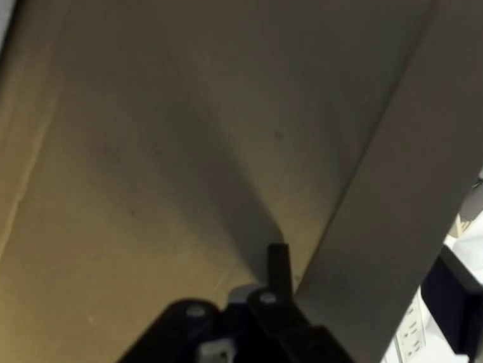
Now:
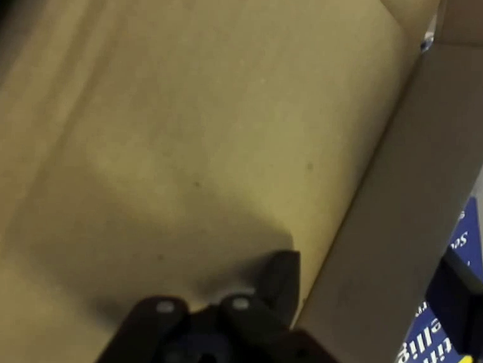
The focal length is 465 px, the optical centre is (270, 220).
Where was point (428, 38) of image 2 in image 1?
out of view
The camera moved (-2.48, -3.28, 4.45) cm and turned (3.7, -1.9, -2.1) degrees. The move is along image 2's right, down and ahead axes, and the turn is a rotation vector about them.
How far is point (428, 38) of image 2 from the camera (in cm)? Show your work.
In image 1: out of view, so can't triangulate
Estimated depth ≈ 18.1 cm
